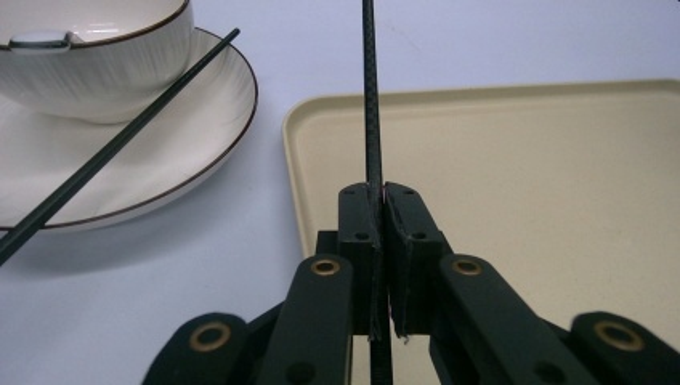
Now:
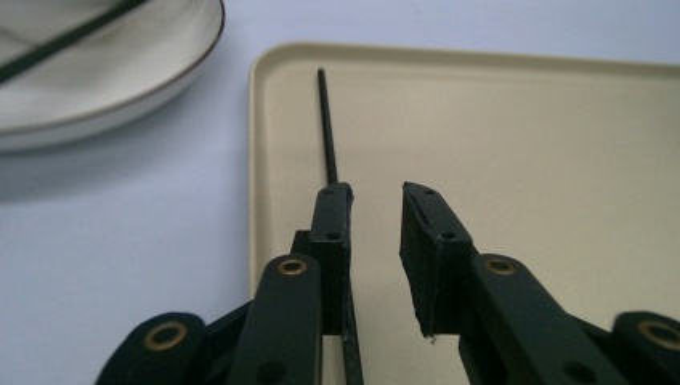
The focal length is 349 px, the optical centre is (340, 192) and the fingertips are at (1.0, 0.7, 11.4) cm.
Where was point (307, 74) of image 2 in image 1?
[329, 123]
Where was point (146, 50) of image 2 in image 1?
[190, 118]
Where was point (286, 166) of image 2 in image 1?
[323, 202]
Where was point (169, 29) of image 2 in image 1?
[204, 94]
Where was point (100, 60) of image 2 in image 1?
[155, 132]
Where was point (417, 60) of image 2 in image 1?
[423, 99]
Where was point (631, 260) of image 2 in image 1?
[628, 269]
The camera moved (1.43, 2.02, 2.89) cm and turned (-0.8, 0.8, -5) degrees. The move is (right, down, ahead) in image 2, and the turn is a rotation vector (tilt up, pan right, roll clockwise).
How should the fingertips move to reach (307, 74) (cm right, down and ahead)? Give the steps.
In image 1: (329, 123)
Lens distortion: small
Corrected for the turn = (329, 123) rotated by (0.8, -0.8, 5) degrees = (330, 117)
Shift in y = 117 − 74 = 43 px
Pixels from centre = 117 − 192 = -75 px
Depth = (focal length × move down − pixels from centre × move ahead) / shift = (349 × 2.02 − (-75) × 2.89) / 43 = (704.98 − (-216.75)) / 43 = 921.73 / 43 = 21.4 cm
Right of the camera = (x − centre x) × depth / focal length = (307 − 340) × 21.4 / 349 = -2.0 cm
Down from the camera = (y − centre y) × depth / focal length = (74 − 192) × 21.4 / 349 = -7.2 cm
Offset = (right, down, depth) − fingertips = (-2.0, -7.2, 21.4) − (1.0, 0.7, 11.4) = (-3.0, -7.9, 10.0) cm
Between the fingers? no
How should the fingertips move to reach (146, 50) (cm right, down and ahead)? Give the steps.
In image 1: (190, 118)
Lens distortion: small
Corrected for the turn = (190, 118) rotated by (0.8, -0.8, 5) degrees = (191, 99)
Shift in y = 99 − 50 = 49 px
Pixels from centre = 99 − 192 = -93 px
Depth = (focal length × move down − pixels from centre × move ahead) / shift = (349 × 2.02 − (-93) × 2.89) / 49 = (704.98 − (-268.77)) / 49 = 973.75 / 49 = 19.9 cm
Right of the camera = (x − centre x) × depth / focal length = (146 − 340) × 19.9 / 349 = -11.1 cm
Down from the camera = (y − centre y) × depth / focal length = (50 − 192) × 19.9 / 349 = -8.1 cm
Offset = (right, down, depth) − fingertips = (-11.1, -8.1, 19.9) − (1.0, 0.7, 11.4) = (-12.1, -8.8, 8.5) cm
Between the fingers? no
